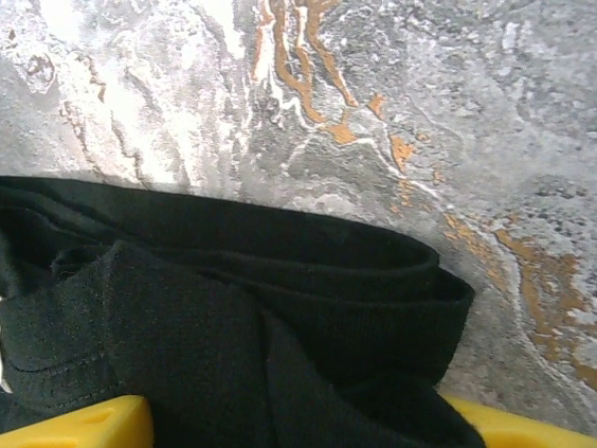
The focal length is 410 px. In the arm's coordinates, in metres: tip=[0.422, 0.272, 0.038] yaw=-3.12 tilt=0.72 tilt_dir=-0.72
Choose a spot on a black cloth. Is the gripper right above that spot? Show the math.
Black cloth: at (286, 339)
Where the gripper would land: (272, 411)
Gap right in the picture ~ 0.011 m
Gap up in the picture ~ 0.020 m
Picture right, in the arm's axes = (cos(yaw), sin(yaw)) = (cos(-3.12), sin(-3.12)) = (-1.000, -0.022)
Picture up, in the arm's axes = (-sin(yaw), cos(yaw)) = (0.022, -1.000)
Move = gap right * picture right + gap up * picture up = 0.011 * (-1.000, -0.022) + 0.020 * (0.022, -1.000) = (-0.011, -0.020) m
New position = tip + move = (0.422, 0.272) + (-0.011, -0.020) = (0.411, 0.252) m
Distance to move = sqrt((-0.011)**2 + (-0.020)**2) = 0.023 m
Lined up (within 0.02 m)? 0.023 >= 0.02, so no
